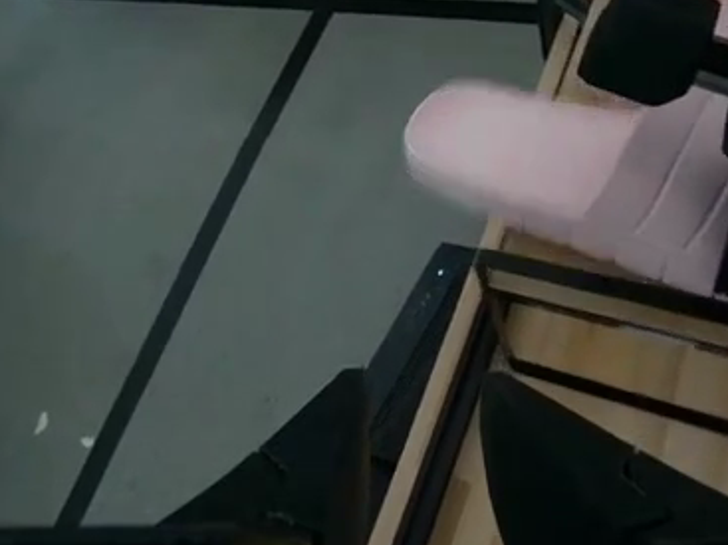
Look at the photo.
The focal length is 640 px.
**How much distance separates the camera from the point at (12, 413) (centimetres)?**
Estimated at 166.7 cm.

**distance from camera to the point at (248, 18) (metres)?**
It's 2.078 m away.

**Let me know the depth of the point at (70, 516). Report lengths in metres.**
Estimated at 1.480 m.

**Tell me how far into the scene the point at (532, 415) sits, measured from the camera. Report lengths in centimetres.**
Maybe 8.5 cm.

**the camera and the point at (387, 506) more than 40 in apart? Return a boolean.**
false

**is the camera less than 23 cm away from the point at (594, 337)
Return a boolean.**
false

